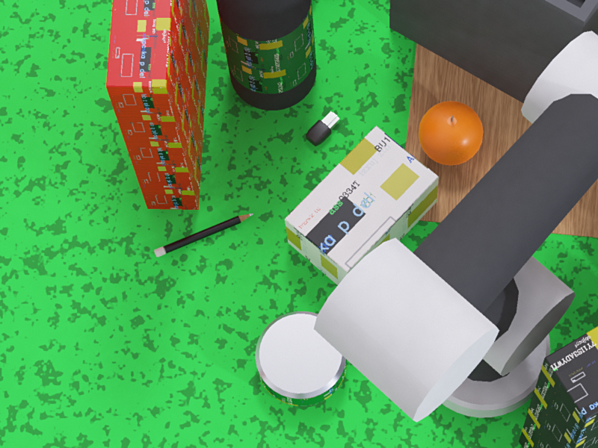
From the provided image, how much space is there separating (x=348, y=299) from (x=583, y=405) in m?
0.214

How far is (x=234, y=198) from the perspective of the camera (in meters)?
1.734

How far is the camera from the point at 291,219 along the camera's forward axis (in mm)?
1651

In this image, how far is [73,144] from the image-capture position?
5.781 feet

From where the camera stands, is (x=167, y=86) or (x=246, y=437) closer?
(x=167, y=86)

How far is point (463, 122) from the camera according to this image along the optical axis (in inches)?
66.50

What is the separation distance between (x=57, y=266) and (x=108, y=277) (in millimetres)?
51

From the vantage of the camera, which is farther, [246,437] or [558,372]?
[246,437]

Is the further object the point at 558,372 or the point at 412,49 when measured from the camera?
the point at 412,49

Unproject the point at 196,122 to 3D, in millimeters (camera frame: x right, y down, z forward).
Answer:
(-99, -97, 1695)

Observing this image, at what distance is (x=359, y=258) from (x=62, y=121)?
35.2 cm

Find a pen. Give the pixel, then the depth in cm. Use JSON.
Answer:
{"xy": [200, 234], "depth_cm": 171.4}

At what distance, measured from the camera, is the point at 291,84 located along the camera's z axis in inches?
67.74

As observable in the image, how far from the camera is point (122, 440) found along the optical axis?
1.653 meters

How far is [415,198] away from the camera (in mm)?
1653

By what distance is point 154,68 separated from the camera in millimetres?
1473

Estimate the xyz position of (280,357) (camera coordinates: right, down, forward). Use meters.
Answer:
(-0.017, 0.124, 1.638)

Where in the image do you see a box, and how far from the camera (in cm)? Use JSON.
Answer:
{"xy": [362, 205], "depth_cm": 165.3}

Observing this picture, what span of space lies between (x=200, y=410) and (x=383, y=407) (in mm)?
171
